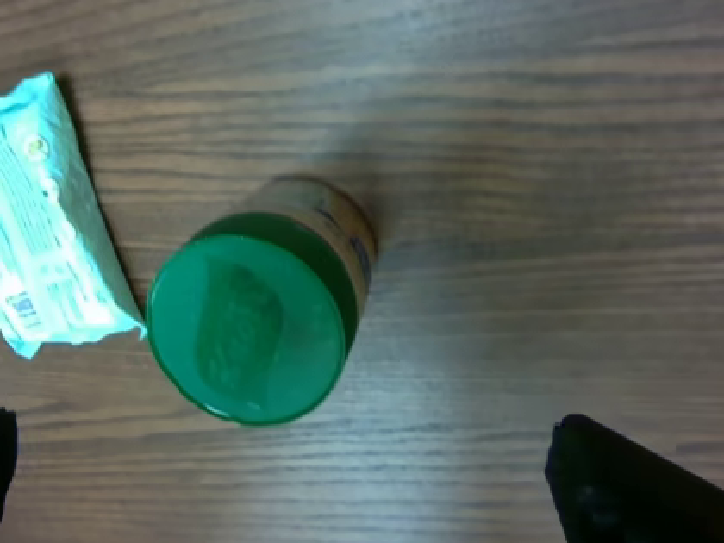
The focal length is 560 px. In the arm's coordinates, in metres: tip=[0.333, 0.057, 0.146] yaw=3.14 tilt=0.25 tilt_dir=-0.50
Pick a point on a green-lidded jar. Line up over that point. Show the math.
Green-lidded jar: at (257, 297)
Spot straight below the gripper: (346, 269)
Offset right in the picture ≈ -0.025 m
Offset up in the picture ≈ -0.007 m
Picture right, in the arm's axes = (cos(yaw), sin(yaw)) = (cos(3.14), sin(3.14)) = (-1.000, 0.002)
Picture up, in the arm's axes = (-sin(yaw), cos(yaw)) = (-0.002, -1.000)
Move = offset right · picture right + offset up · picture up = -0.025 · (-1.000, 0.002) + (-0.007) · (-0.002, -1.000) = (0.025, 0.007) m
Goal = tip + move = (0.333, 0.057) + (0.025, 0.007) = (0.358, 0.064) m
Length of the move = √(0.025² + 0.007²) = 0.026 m
Lined up before moving (within 0.02 m)? 0.026 ≥ 0.02, so no
